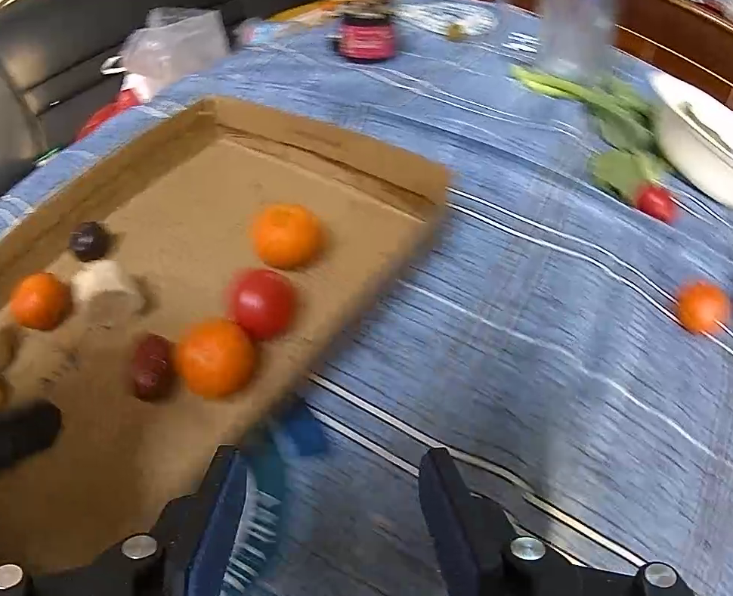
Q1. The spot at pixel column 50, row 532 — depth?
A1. around 15.0 centimetres

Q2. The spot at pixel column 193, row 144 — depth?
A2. around 32.0 centimetres

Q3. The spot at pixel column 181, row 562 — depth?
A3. around 6.7 centimetres

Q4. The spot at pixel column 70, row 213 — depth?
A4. around 25.9 centimetres

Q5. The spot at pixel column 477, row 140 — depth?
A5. around 30.1 centimetres

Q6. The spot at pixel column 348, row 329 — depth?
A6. around 20.3 centimetres

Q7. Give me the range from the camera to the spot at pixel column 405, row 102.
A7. around 36.6 centimetres

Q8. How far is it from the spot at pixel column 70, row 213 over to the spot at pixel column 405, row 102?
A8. around 27.2 centimetres

